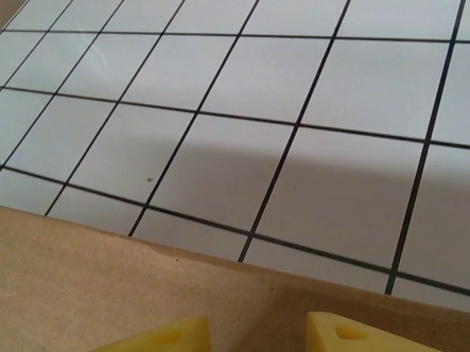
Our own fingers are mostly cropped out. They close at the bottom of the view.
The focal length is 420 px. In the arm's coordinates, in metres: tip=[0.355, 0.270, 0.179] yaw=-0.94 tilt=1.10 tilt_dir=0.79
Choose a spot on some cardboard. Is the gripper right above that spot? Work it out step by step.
Cardboard: at (19, 292)
Going straight down, the gripper lands at: (269, 346)
Error right in the picture ≈ -0.083 m
Error up in the picture ≈ 0.024 m
Picture right, in the arm's axes = (cos(yaw), sin(yaw)) = (cos(-0.94), sin(-0.94)) = (0.590, -0.808)
Picture up, in the arm's axes = (-sin(yaw), cos(yaw)) = (0.808, 0.590)
Move = error right * picture right + error up * picture up = -0.083 * (0.590, -0.808) + 0.024 * (0.808, 0.590) = (-0.030, 0.081) m
Target = tip + move = (0.355, 0.270) + (-0.030, 0.081) = (0.325, 0.351) m
Length of the move = sqrt((-0.030)^2 + 0.081^2) = 0.086 m
Lined up (within 0.02 m)? 0.086 >= 0.02, so no
